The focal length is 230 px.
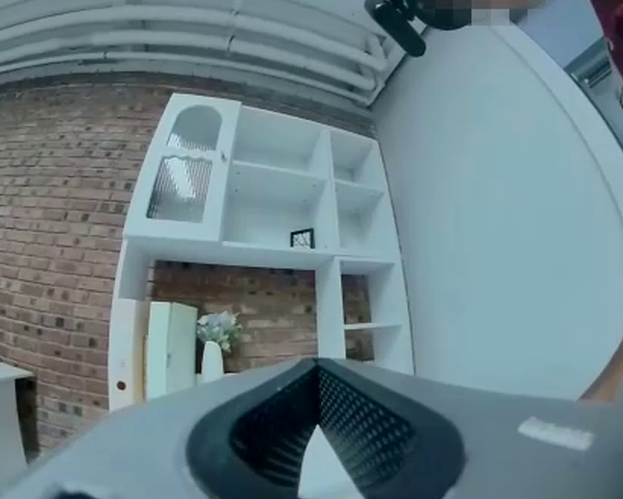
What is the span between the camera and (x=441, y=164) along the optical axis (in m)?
1.10

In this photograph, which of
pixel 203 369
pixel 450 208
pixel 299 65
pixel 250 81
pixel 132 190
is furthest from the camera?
pixel 250 81

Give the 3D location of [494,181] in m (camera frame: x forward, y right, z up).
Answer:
(0.825, 0.800, 0.298)

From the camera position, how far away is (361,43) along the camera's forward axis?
4.533ft

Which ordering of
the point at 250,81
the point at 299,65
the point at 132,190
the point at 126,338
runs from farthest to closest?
1. the point at 250,81
2. the point at 299,65
3. the point at 132,190
4. the point at 126,338

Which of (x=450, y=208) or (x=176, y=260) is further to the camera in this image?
(x=450, y=208)

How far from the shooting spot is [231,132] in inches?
31.48

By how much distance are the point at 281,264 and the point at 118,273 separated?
1.909ft

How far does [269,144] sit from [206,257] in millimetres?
674

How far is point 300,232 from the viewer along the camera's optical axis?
3.327 feet

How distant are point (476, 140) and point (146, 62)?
2052 mm

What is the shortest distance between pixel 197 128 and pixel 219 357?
2.813 ft

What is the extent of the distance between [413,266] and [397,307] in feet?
1.51

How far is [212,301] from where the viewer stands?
88.7 cm

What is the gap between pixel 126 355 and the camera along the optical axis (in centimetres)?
47.2

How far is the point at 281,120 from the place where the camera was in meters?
0.98

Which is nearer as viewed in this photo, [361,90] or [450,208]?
[450,208]

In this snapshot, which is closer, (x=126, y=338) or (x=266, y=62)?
(x=126, y=338)

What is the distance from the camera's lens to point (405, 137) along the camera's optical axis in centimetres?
137.7

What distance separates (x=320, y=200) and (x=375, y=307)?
21.25 inches

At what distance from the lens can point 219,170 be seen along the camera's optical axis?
2.410 ft

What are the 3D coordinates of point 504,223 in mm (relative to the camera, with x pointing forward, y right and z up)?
(785, 795, 107)

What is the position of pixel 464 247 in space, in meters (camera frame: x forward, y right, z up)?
(0.960, 0.716, 0.008)
